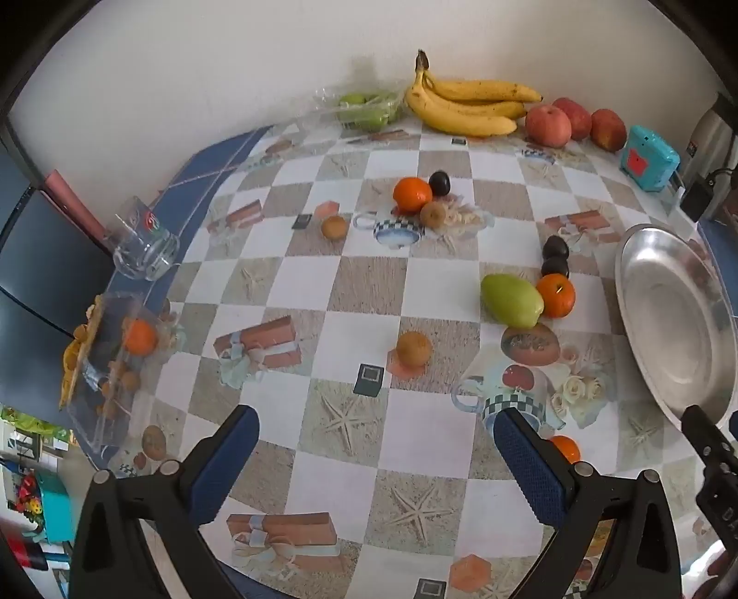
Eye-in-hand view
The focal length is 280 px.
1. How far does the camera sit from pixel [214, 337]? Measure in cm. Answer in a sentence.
Measured from the camera, pixel [214, 337] is 26.9 centimetres away.
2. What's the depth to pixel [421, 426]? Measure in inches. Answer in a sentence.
In camera coordinates, pixel [421, 426] has a depth of 7.7 inches.
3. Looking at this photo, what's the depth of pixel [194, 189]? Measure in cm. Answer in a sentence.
The camera is separated from pixel [194, 189] by 46.5 centimetres.
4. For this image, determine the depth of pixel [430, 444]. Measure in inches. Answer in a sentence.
The camera is separated from pixel [430, 444] by 7.4 inches.
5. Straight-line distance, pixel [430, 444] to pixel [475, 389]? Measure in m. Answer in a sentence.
Taking depth into account, pixel [430, 444] and pixel [475, 389] are 0.053 metres apart.
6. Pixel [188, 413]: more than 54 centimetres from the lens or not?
no
